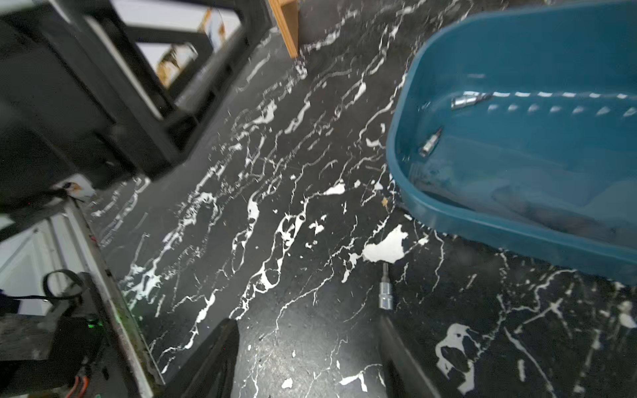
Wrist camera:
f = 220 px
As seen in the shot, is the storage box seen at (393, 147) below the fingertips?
No.
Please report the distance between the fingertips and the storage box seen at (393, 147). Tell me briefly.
12.0 cm in a straight line.
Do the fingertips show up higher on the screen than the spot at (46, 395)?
Yes.
